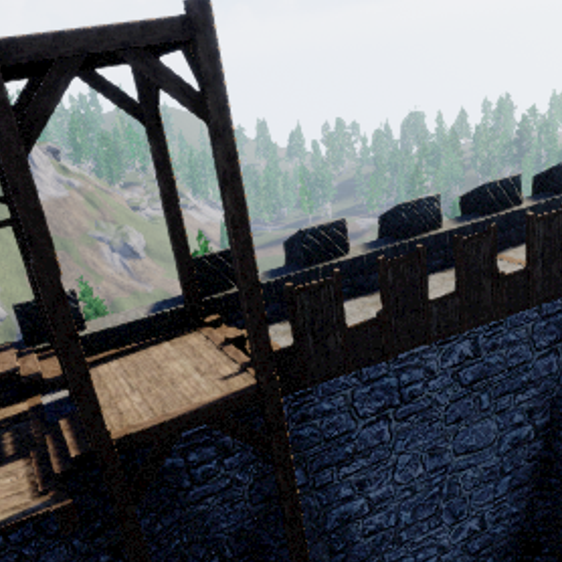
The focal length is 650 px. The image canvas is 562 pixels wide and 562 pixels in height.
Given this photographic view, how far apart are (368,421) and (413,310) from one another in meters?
2.59

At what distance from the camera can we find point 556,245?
49.3 ft

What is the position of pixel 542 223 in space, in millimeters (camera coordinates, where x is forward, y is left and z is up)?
(14695, -5883, 1198)

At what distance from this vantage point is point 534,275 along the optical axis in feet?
48.8

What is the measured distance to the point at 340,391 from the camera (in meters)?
13.3

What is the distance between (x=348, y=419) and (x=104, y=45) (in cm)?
843

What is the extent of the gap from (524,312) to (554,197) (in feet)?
20.2

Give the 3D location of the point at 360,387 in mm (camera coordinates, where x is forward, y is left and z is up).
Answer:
(13536, -1708, -2317)

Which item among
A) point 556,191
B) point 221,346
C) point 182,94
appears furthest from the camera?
point 556,191

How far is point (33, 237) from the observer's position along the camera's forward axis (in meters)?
9.13

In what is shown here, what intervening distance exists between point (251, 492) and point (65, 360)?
5.25 metres

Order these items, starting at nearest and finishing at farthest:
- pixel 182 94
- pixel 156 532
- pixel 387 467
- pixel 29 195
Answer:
pixel 29 195, pixel 182 94, pixel 156 532, pixel 387 467

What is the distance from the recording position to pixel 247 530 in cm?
1304

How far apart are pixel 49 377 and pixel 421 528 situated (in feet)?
31.0

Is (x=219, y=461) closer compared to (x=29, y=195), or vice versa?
(x=29, y=195)

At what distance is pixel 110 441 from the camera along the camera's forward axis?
33.2ft

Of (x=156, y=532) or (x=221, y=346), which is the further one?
(x=221, y=346)

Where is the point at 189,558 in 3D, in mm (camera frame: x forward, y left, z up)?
(12186, 1811, -5523)

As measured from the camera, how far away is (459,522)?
51.5ft

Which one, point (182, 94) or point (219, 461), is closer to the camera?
point (182, 94)

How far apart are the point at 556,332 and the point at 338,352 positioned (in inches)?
244

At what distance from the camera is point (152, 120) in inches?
527

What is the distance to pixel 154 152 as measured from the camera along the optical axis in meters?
13.5
